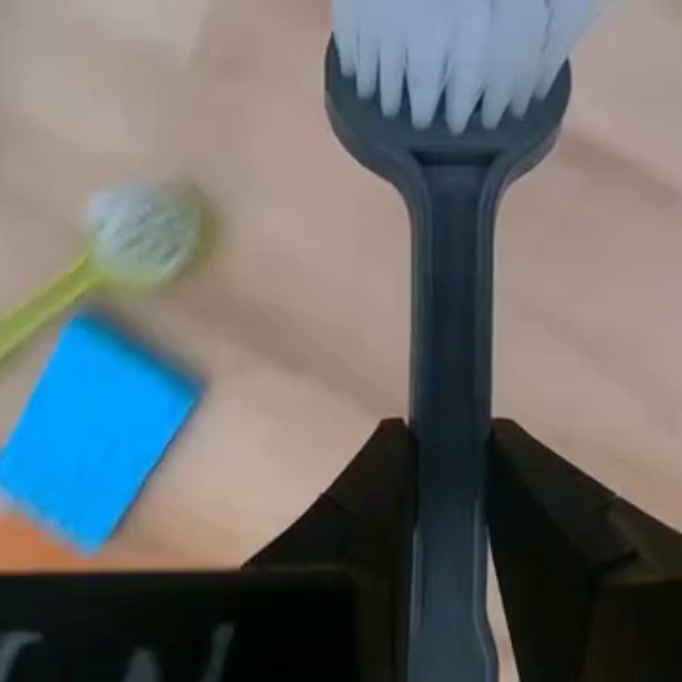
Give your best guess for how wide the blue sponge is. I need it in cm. 6.2
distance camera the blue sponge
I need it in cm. 26.6
